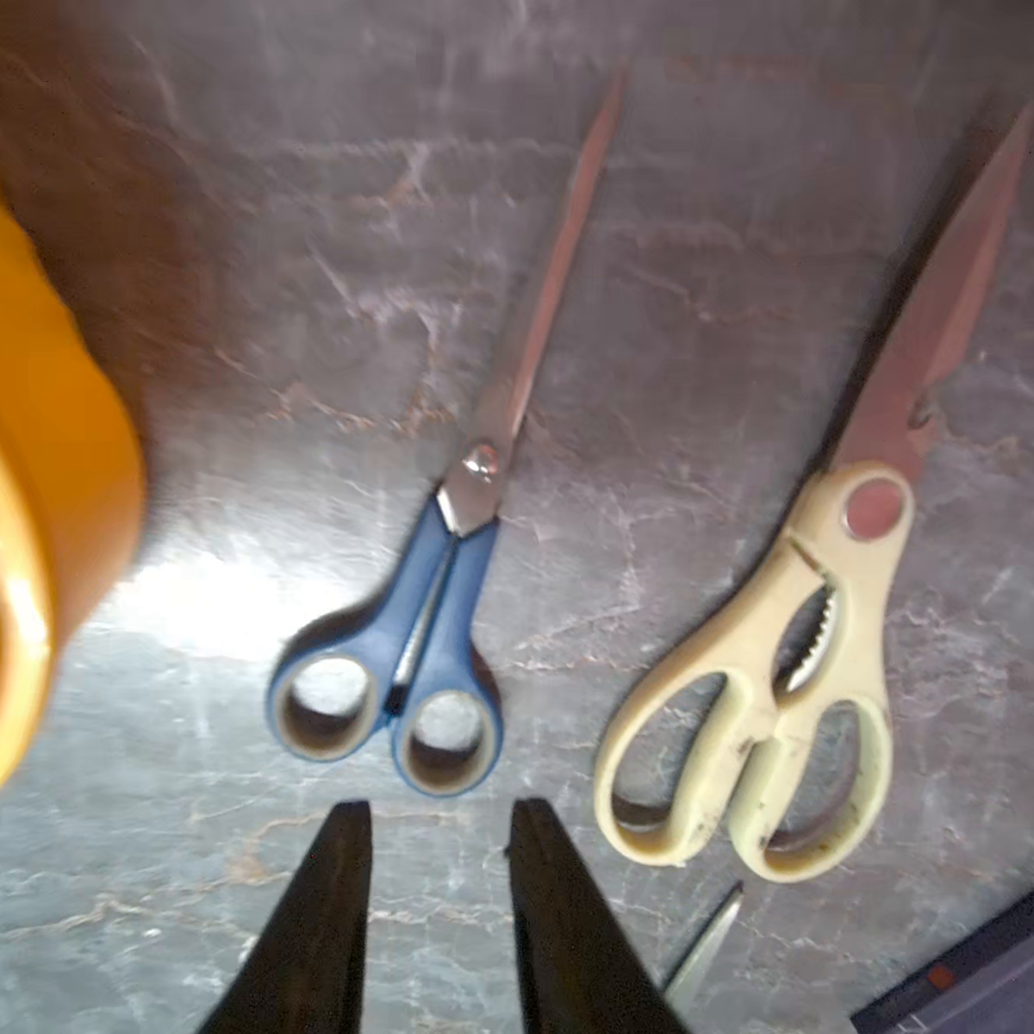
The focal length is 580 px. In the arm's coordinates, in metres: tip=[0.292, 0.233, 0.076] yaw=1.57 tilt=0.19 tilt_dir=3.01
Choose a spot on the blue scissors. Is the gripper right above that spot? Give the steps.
Blue scissors: pixel (445, 557)
Going straight down, the gripper lands at: (430, 648)
Gap right in the picture ≈ 0.004 m
Gap up in the picture ≈ 0.023 m
Picture right, in the arm's axes = (cos(yaw), sin(yaw)) = (cos(1.57), sin(1.57)) = (0.001, 1.000)
Picture up, in the arm's axes = (-sin(yaw), cos(yaw)) = (-1.000, 0.001)
Move = gap right × picture right + gap up × picture up = 0.004 × (0.001, 1.000) + 0.023 × (-1.000, 0.001) = (-0.023, 0.004) m
Target = tip + move = (0.292, 0.233) + (-0.023, 0.004) = (0.269, 0.237) m
Length of the move = √((-0.023)² + 0.004²) = 0.023 m
Lined up (within 0.02 m)? 0.023 ≥ 0.02, so no
